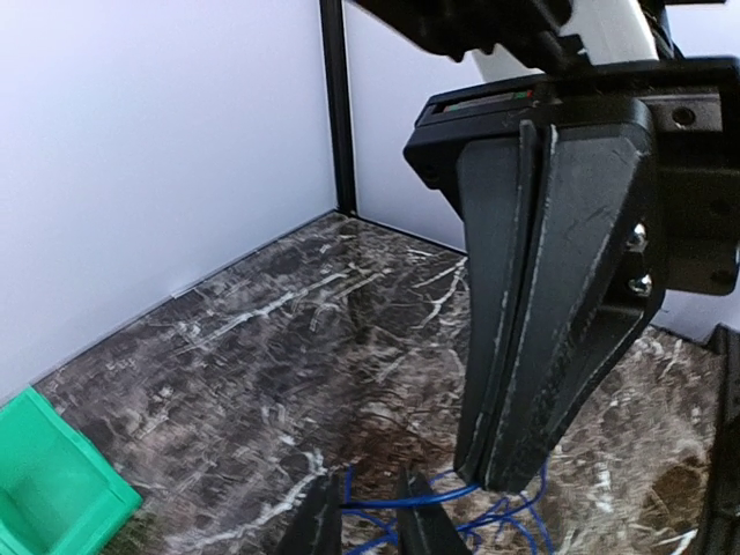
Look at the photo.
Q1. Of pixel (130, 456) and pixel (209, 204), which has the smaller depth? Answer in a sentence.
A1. Between pixel (130, 456) and pixel (209, 204), the one closer to the camera is pixel (130, 456).

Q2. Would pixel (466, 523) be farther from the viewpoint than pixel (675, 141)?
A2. yep

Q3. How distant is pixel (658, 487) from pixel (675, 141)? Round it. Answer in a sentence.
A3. The 3D distance between pixel (675, 141) and pixel (658, 487) comes to 35 cm.

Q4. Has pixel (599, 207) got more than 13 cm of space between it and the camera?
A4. nope

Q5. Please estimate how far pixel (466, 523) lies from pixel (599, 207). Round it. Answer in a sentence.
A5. Between pixel (466, 523) and pixel (599, 207), the distance is 30 cm.

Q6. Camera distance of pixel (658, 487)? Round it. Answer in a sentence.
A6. Pixel (658, 487) is at a depth of 26 cm.

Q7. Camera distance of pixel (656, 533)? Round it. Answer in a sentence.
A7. The distance from the camera to pixel (656, 533) is 22 cm.

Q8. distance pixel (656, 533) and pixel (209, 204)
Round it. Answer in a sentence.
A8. In the real scene, pixel (656, 533) and pixel (209, 204) are separated by 71 cm, point to point.

